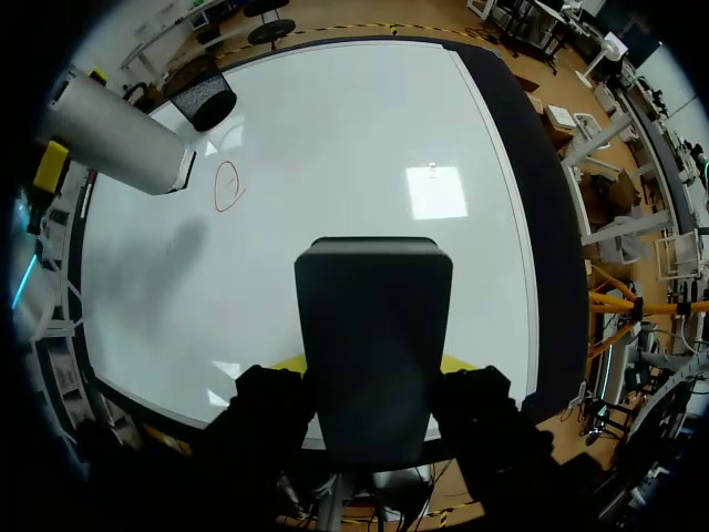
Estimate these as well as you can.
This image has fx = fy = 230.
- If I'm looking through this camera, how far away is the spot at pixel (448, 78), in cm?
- Around 25.3 centimetres
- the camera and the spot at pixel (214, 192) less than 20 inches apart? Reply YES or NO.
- YES
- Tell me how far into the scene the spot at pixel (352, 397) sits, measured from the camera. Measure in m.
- Around 0.081 metres
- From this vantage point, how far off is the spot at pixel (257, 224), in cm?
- Around 22.6 centimetres
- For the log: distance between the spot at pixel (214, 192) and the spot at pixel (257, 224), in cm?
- Around 8.5 centimetres
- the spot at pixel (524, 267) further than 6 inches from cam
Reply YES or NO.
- YES
